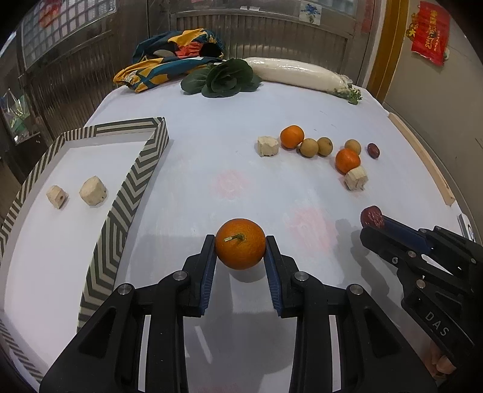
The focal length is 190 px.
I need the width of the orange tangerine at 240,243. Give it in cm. 3.0
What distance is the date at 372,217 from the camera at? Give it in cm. 11.9
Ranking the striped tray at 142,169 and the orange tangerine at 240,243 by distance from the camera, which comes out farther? striped tray
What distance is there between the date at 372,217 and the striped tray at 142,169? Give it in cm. 21.1
